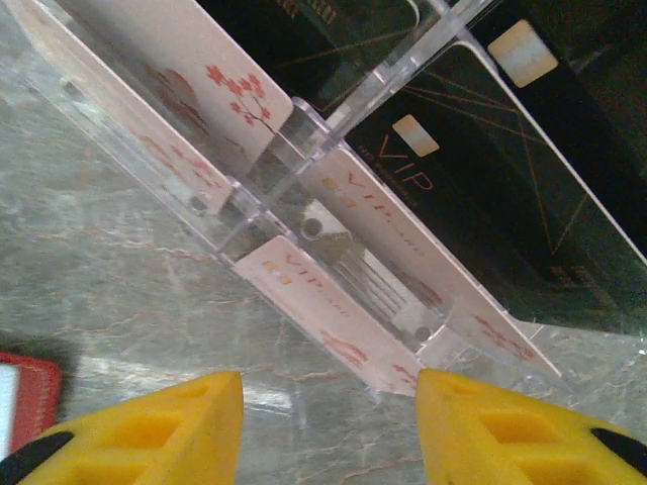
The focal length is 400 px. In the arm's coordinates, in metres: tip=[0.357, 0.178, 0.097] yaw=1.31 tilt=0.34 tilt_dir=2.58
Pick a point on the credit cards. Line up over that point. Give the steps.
Credit cards: pixel (324, 304)
Where the gripper would land: (313, 315)
Error right in the picture ≈ 0.004 m
Error up in the picture ≈ 0.006 m
Picture right, in the arm's axes = (cos(yaw), sin(yaw)) = (cos(1.31), sin(1.31)) = (0.258, 0.966)
Picture up, in the arm's axes = (-sin(yaw), cos(yaw)) = (-0.966, 0.258)
Move = error right · picture right + error up · picture up = 0.004 · (0.258, 0.966) + 0.006 · (-0.966, 0.258) = (-0.005, 0.005) m
New position = tip + move = (0.357, 0.178) + (-0.005, 0.005) = (0.352, 0.183) m
Length of the move = √((-0.005)² + 0.005²) = 0.007 m
Lined up before the move (within 0.02 m)? 0.007 < 0.02, so yes
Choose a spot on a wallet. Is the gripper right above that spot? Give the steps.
Wallet: pixel (25, 399)
Where the gripper would land: (313, 315)
Error right in the picture ≈ -0.114 m
Error up in the picture ≈ -0.037 m
Picture right, in the arm's axes = (cos(yaw), sin(yaw)) = (cos(1.31), sin(1.31)) = (0.258, 0.966)
Picture up, in the arm's axes = (-sin(yaw), cos(yaw)) = (-0.966, 0.258)
Move = error right · picture right + error up · picture up = -0.114 · (0.258, 0.966) + (-0.037) · (-0.966, 0.258) = (0.006, -0.120) m
New position = tip + move = (0.357, 0.178) + (0.006, -0.120) = (0.363, 0.058) m
Length of the move = √(0.006² + (-0.120)²) = 0.120 m
Lined up (within 0.02 m)? 0.120 ≥ 0.02, so no
